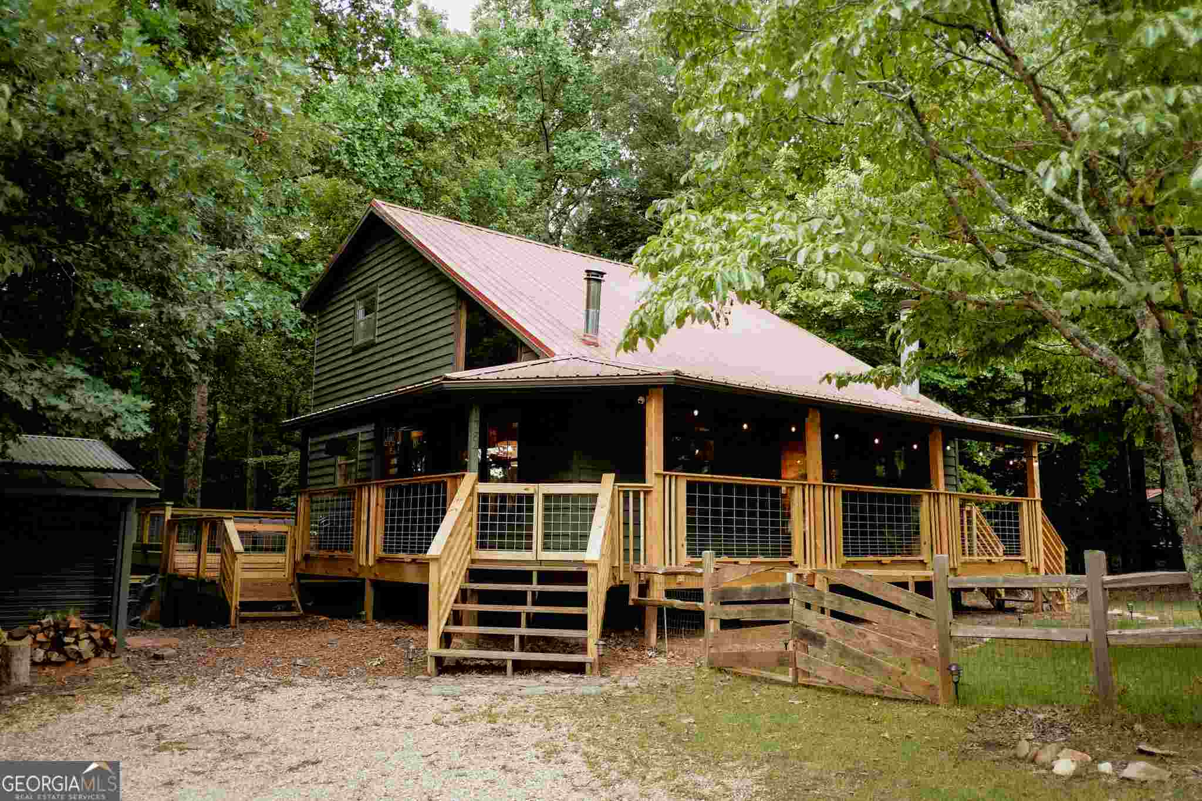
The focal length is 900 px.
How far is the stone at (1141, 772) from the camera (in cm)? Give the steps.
Opposite edges: (1119, 773), (1169, 773)
Physical size ≈ 28.4 cm
Size in the image = 1169 - 1119 = 50 px
Depth = focal length · physical size / size in the image = 900 · 28.4 / 50 = 511.2 cm
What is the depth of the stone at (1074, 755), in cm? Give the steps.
Opposite edges: (1058, 752), (1092, 758)
Physical size ≈ 20.6 cm
Size in the image = √((1092 - 1058)² + (758 - 752)²) = 35 px
Depth = focal length · physical size / size in the image = 900 · 20.6 / 35 = 529.7 cm
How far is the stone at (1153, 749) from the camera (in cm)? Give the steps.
Opposite edges: (1136, 745), (1175, 756)
Physical size ≈ 24.7 cm
Size in the image = √((1175 - 1136)² + (756 - 745)²) = 41 px
Depth = focal length · physical size / size in the image = 900 · 24.7 / 41 = 542.2 cm
